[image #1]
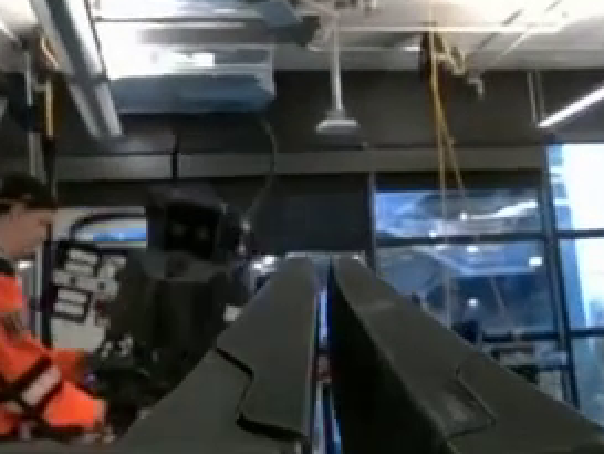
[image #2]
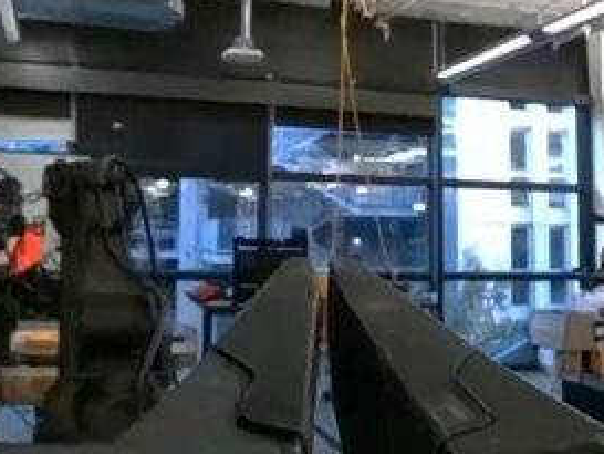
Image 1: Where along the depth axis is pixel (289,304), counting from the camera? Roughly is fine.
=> ~88 mm.
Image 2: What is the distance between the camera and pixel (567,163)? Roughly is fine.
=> ~5516 mm.
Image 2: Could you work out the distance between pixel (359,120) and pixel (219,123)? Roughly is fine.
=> ~1005 mm.
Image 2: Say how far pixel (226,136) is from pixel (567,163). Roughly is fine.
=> ~2598 mm.
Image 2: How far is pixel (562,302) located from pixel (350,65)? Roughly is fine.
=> ~2342 mm.
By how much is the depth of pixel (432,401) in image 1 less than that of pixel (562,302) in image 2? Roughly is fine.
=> 5365 mm.
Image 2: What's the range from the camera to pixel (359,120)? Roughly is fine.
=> ~5168 mm.
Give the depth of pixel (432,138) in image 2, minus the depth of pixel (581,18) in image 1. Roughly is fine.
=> 902 mm.
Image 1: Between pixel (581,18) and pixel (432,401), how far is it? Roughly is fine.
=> ~4799 mm.
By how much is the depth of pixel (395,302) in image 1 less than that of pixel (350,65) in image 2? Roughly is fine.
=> 5085 mm.
